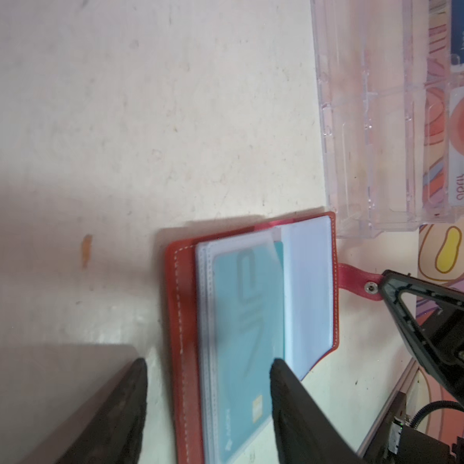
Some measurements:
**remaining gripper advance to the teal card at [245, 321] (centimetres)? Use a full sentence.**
In the gripper's forward direction, the gap from the tips to the teal card at [245, 321] measures 2.9 centimetres.

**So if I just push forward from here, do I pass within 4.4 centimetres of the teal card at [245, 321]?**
Yes

